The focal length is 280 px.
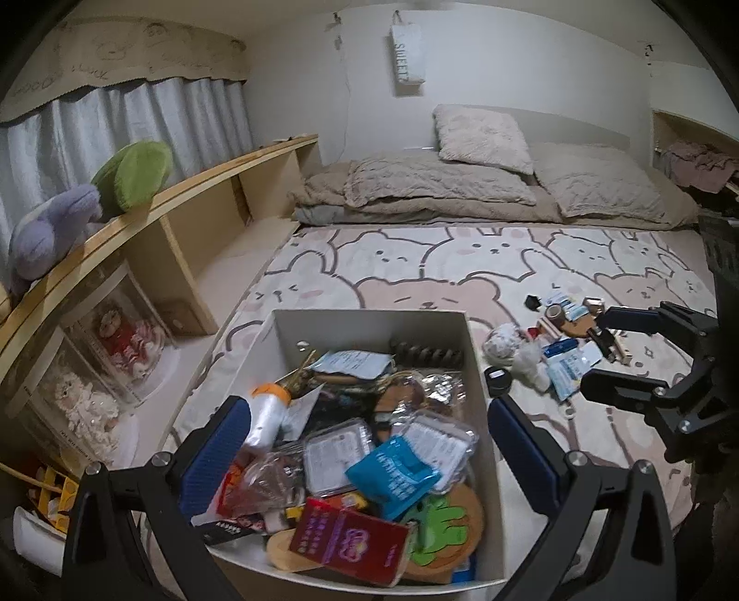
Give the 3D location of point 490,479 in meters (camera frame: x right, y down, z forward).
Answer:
(0.106, 0.139, 0.197)

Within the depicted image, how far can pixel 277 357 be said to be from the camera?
1.283 ft

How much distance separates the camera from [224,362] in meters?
0.449

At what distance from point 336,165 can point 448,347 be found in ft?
3.524

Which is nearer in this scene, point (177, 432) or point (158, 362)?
point (177, 432)

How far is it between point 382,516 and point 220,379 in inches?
13.61

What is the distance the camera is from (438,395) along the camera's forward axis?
29.2cm

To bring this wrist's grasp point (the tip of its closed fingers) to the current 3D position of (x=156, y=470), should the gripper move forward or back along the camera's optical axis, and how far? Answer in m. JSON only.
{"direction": "back", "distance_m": 0.074}

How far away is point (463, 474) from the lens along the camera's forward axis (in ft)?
0.762

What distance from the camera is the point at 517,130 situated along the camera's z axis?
2.850 ft

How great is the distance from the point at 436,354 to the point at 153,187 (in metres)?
0.454

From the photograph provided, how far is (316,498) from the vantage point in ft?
0.770

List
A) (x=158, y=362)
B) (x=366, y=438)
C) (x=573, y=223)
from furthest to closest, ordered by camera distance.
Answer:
(x=573, y=223) > (x=158, y=362) > (x=366, y=438)

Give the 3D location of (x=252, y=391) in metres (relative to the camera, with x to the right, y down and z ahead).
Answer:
(-0.138, 0.090, 0.317)

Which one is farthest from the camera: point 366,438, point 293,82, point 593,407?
point 293,82

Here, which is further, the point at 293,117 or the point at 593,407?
the point at 293,117

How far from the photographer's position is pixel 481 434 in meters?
0.242

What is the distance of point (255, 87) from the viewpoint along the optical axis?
953mm

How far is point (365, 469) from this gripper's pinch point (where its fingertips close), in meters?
0.142

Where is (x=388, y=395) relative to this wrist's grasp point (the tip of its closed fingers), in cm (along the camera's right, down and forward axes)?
(2.6, 5.7, 19.2)

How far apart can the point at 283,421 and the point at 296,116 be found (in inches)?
52.51

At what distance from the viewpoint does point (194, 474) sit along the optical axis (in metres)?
0.063

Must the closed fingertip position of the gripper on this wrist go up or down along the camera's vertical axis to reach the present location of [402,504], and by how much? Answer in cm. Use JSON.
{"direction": "down", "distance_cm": 12.3}

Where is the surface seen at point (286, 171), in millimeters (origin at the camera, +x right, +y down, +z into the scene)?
(-297, -540, 924)

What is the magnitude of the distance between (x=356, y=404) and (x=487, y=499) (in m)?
0.177

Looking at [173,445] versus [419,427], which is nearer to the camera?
[419,427]

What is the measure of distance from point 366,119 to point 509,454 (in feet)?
4.490
